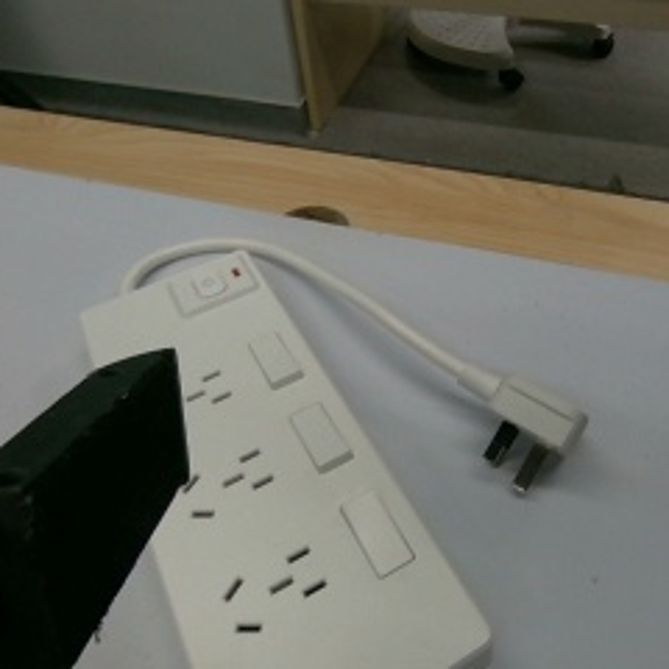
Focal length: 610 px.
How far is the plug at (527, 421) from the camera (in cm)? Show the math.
True size ≈ 3.5 cm
Edge pixels: (489, 460), (552, 397)
Size in the image = √((552 - 489)² + (460 - 397)²) = 89 px
Depth = focal length × true size / size in the image = 610 × 3.5 / 89 = 24.0 cm
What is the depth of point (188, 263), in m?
0.335
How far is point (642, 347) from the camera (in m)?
0.286
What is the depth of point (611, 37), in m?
1.825
